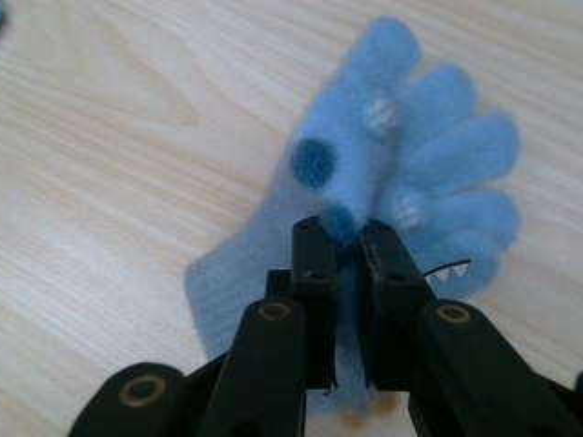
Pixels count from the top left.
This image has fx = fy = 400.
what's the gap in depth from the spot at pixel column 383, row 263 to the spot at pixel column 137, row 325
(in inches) 3.2 inches
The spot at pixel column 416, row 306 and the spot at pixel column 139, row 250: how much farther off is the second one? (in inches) 3.5 inches
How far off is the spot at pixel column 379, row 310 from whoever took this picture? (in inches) 2.8 inches
